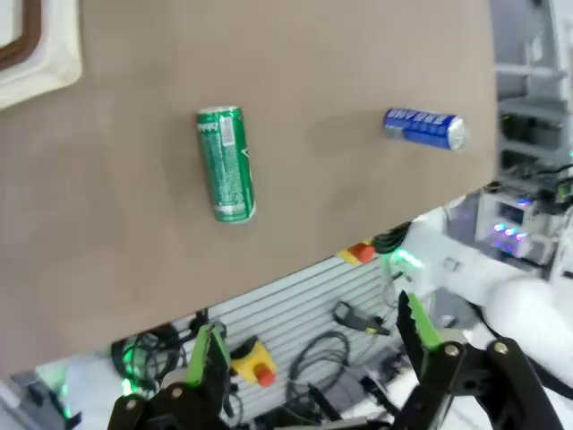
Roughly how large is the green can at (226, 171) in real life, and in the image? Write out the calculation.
Real size ~ 13.2 cm
Edge pixels: (217, 106), (234, 222)
Apparent size = sqrt((234 - 217)**2 + (222 - 106)**2) = 117 px
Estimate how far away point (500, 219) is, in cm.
242.0
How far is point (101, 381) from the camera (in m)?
0.480
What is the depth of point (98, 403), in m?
0.424
